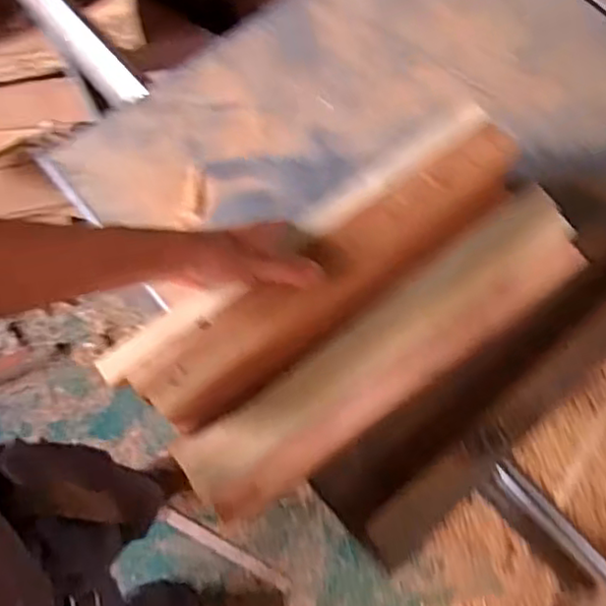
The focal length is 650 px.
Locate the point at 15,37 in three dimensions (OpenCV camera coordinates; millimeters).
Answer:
(-614, -567, 1396)

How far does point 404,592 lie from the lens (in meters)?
1.267

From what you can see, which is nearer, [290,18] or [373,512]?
[373,512]

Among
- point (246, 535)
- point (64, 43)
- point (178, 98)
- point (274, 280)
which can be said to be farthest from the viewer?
point (246, 535)

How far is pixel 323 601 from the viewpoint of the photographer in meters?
1.281

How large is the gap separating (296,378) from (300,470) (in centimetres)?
8.5

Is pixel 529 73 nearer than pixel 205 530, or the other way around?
pixel 529 73

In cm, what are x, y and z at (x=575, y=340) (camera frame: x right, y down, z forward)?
(28.3, 3.9, 65.9)

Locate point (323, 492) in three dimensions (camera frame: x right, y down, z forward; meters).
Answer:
(0.021, 0.194, 0.666)

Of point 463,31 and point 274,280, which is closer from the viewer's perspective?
point 274,280

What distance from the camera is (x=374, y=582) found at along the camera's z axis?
1.279 metres

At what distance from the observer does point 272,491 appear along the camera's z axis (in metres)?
0.600

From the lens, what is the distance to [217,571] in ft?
4.402

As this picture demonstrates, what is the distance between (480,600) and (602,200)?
893 mm

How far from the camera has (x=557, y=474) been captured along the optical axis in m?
1.313

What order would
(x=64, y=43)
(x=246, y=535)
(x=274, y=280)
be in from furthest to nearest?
(x=246, y=535) → (x=64, y=43) → (x=274, y=280)

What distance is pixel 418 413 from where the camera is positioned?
66.8cm

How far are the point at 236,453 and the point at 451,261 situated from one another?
0.926 feet

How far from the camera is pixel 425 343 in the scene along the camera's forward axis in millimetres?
627

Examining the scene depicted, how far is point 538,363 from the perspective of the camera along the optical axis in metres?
0.657

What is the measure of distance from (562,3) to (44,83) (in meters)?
1.103

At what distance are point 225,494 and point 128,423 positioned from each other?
2.859 ft

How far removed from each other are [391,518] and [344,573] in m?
0.729
